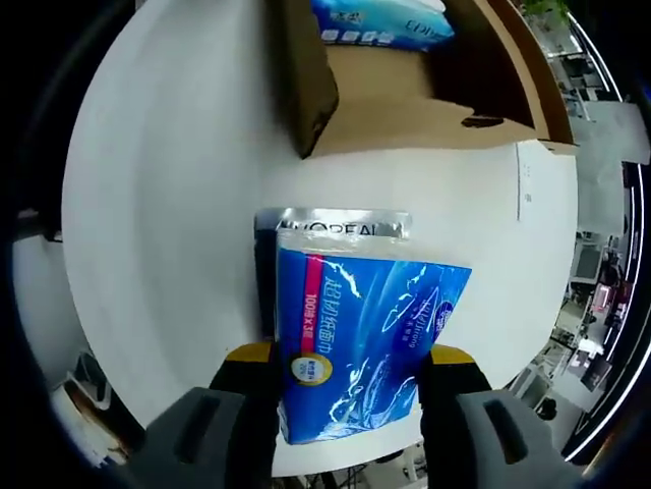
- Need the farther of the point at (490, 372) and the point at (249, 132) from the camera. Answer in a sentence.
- The point at (490, 372) is further away.
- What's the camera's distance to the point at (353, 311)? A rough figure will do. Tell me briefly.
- Estimated at 7 centimeters.
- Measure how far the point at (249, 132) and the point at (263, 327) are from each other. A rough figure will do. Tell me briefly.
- Roughly 14 centimeters in a straight line.
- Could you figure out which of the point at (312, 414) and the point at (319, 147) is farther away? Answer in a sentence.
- The point at (319, 147) lies farther out.
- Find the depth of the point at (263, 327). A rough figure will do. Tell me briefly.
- Close to 15 centimeters.
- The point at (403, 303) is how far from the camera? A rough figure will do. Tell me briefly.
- Approximately 7 centimeters.
